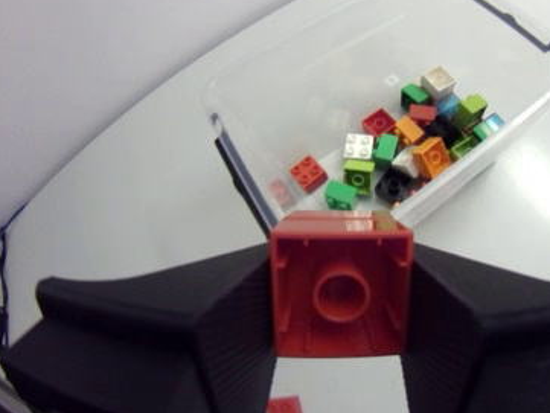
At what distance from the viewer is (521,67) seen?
256mm

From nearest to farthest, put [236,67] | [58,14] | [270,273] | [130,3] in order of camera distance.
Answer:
1. [270,273]
2. [236,67]
3. [58,14]
4. [130,3]

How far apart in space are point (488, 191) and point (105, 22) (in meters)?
0.577

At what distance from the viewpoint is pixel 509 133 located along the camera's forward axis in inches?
7.46

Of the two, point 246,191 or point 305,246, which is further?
point 246,191

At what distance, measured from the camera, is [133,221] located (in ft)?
1.557

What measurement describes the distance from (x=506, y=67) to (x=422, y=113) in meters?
0.111

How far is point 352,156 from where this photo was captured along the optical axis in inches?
14.52

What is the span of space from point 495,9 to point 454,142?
0.151m

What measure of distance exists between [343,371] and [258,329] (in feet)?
0.993

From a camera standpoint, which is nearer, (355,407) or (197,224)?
(355,407)

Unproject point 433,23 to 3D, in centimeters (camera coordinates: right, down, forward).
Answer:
(17.1, -20.0, 31.2)

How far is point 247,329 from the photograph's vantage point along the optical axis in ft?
0.219

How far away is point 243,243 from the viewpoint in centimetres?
41.2

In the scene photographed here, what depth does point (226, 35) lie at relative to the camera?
0.560m

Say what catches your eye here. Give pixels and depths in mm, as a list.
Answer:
- red duplo brick [340,285]: 89 mm
- container [505,35]: 249 mm

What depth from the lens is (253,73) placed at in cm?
28.6

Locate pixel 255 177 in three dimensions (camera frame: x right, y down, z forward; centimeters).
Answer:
(-1.4, -2.0, 23.8)
